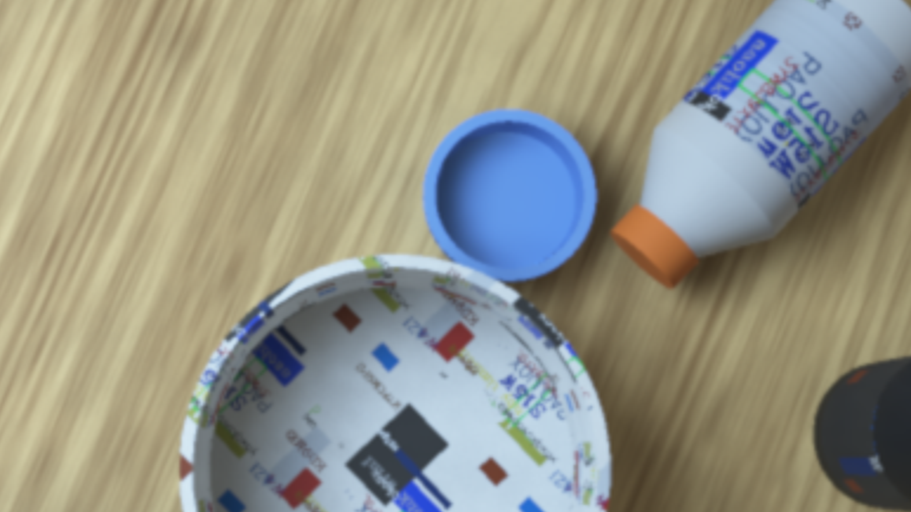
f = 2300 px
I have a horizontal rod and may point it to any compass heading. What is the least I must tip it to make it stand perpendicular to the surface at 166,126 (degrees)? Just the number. 90
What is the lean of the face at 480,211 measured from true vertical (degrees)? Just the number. 90
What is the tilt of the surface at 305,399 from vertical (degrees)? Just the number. 90
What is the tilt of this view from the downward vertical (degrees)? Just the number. 6
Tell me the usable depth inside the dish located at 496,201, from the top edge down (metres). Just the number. 0.02
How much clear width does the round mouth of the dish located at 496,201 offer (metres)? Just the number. 0.05
